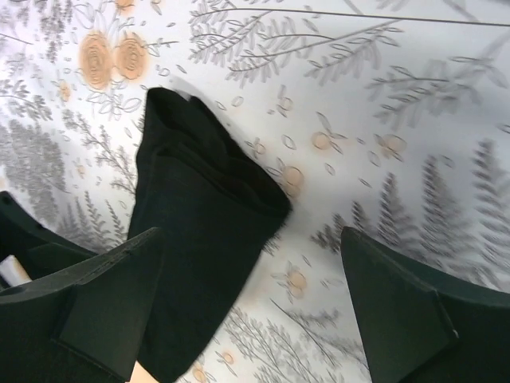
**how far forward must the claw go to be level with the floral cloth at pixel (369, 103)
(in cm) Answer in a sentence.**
The forward distance from the fingertips along the gripper's pointing direction to the floral cloth at pixel (369, 103) is 4.0 centimetres.

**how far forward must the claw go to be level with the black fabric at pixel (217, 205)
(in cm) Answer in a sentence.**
The forward distance from the fingertips along the gripper's pointing direction to the black fabric at pixel (217, 205) is 2.2 centimetres.

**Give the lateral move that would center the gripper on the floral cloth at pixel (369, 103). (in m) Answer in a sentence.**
Centering the tool tip on the floral cloth at pixel (369, 103) calls for a sideways translation of 0.052 metres to the right.

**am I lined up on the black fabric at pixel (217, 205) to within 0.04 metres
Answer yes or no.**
yes

